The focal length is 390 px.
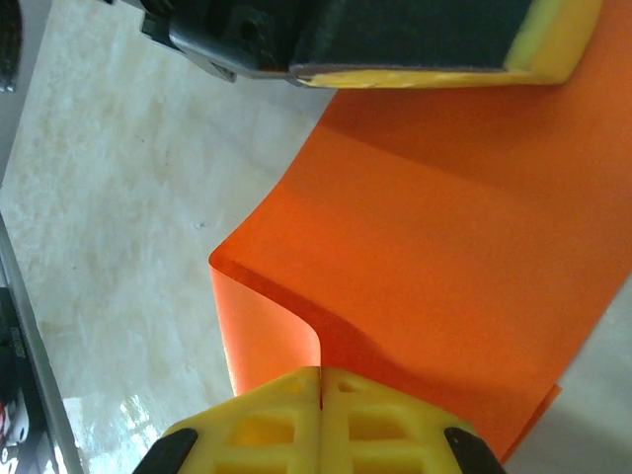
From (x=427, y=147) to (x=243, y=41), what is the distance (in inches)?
2.50

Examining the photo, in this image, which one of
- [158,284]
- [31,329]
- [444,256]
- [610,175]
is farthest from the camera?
[31,329]

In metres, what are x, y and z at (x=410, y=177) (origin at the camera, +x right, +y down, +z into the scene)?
(0.028, -0.019, 0.115)

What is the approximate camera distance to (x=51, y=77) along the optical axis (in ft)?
1.323

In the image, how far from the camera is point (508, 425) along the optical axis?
0.091 meters

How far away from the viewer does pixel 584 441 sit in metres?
0.083

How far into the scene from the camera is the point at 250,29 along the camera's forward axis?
2.70 inches

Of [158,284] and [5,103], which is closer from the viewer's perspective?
[158,284]

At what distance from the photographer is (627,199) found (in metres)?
0.082

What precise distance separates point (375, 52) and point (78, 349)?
0.941ft

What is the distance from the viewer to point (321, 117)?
0.144 meters

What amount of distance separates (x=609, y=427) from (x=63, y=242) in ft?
1.170

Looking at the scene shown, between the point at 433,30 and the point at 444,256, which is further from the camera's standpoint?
the point at 444,256

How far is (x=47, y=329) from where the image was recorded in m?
0.310

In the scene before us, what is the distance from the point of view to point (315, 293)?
130 millimetres

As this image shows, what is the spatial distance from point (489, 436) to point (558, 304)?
0.036 metres

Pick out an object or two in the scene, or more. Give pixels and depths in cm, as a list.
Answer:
- sheet (444, 247): 10.6 cm

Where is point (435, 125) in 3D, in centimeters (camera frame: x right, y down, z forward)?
(3.5, -3.3, 11.2)
